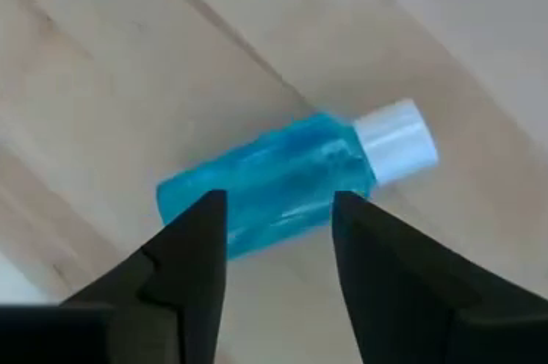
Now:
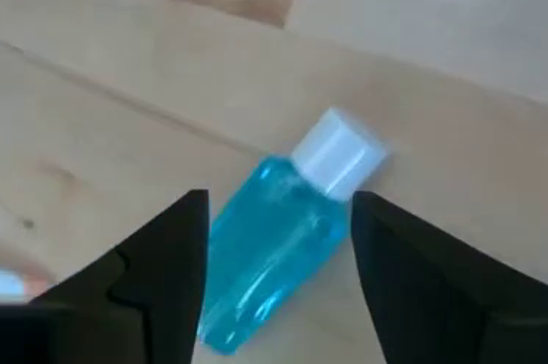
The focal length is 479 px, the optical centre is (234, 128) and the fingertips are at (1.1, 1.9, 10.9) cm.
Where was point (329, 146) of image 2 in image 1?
[398, 135]
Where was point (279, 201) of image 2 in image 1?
[328, 166]
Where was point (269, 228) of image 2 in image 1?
[306, 184]
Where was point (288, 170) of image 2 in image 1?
[349, 141]
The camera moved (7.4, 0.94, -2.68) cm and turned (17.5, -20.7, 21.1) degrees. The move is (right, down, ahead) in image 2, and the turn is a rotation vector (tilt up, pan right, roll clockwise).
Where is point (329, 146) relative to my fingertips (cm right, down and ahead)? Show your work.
Same point in image 1: (398, 135)
Lens distortion: small
With the camera's turn undone = (398, 135) rotated by (-17.5, 20.7, -21.1) degrees = (657, 188)
Parallax in x = 657 - 329 = 328 px
Pixels from centre = 657 - 234 = 423 px
Depth = (focal length * move right - pixels from centre * move ahead) / parallax = (479 * 7.4 - 423 * (-2.68)) / 328 = (3544.6 - (-1133.64)) / 328 = 4678.24 / 328 = 14.3 cm
Right of the camera = (x - centre x) * depth / focal length = (329 - 234) * 14.3 / 479 = 2.8 cm
Down from the camera = (y - centre y) * depth / focal length = (146 - 128) * 14.3 / 479 = 0.5 cm
Offset = (right, down, depth) - fingertips = (2.8, 0.5, 14.3) - (1.1, 1.9, 10.9) = (1.7, -1.4, 3.4) cm
Between the fingers? no
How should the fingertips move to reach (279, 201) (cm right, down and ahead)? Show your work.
Same point in image 1: (328, 166)
Lens distortion: small
With the camera's turn undone = (328, 166) rotated by (-17.5, 20.7, -21.1) degrees = (583, 255)
Parallax in x = 583 - 279 = 304 px
Pixels from centre = 583 - 234 = 349 px
Depth = (focal length * move right - pixels from centre * move ahead) / parallax = (479 * 7.4 - 349 * (-2.68)) / 304 = (3544.6 - (-935.32)) / 304 = 4479.92 / 304 = 14.7 cm
Right of the camera = (x - centre x) * depth / focal length = (279 - 234) * 14.7 / 479 = 1.4 cm
Down from the camera = (y - centre y) * depth / focal length = (201 - 128) * 14.7 / 479 = 2.2 cm
Offset = (right, down, depth) - fingertips = (1.4, 2.2, 14.7) - (1.1, 1.9, 10.9) = (0.3, 0.3, 3.8) cm
Between the fingers? no
